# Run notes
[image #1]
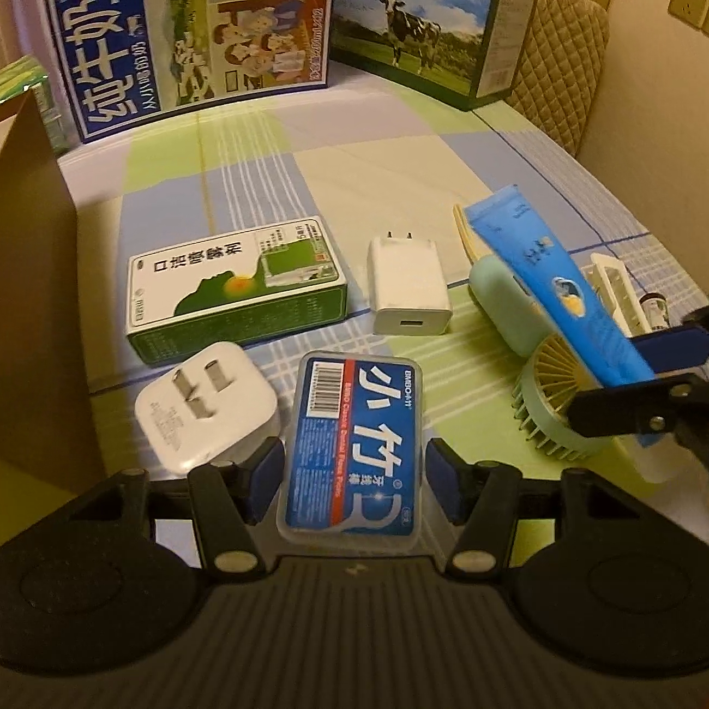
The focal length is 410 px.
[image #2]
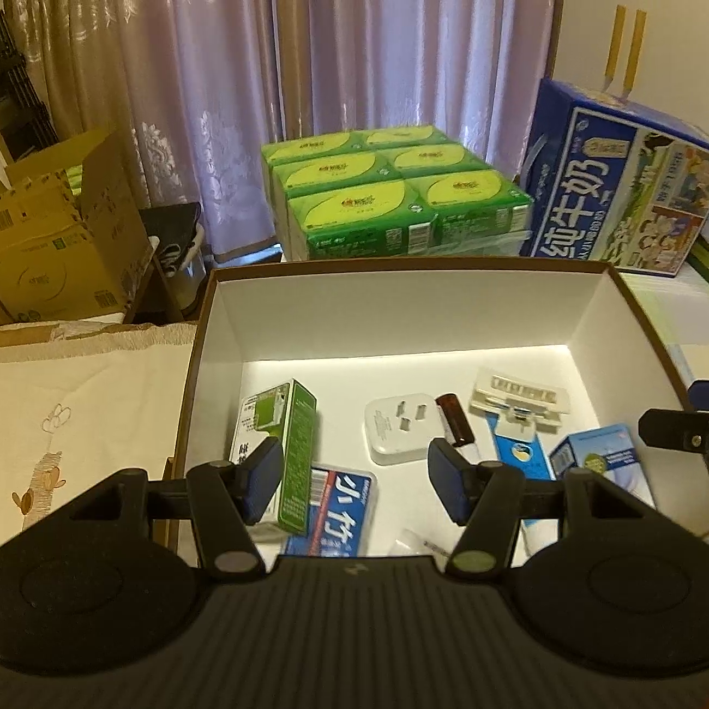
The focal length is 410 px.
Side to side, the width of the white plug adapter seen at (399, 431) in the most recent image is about 0.061 meters.
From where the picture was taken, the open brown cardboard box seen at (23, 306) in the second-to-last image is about 0.127 meters away.
